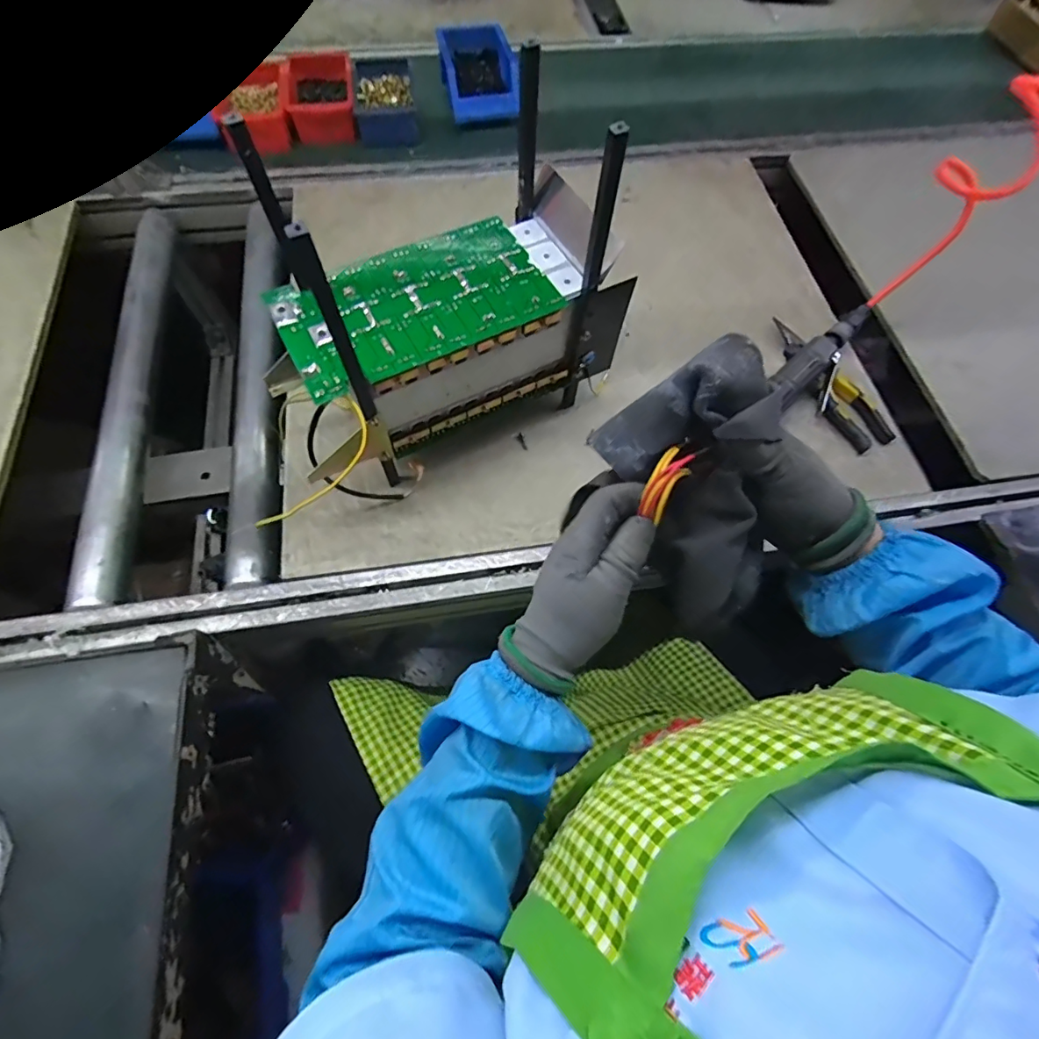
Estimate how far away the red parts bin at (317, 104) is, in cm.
76.5
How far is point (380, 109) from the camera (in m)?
0.769
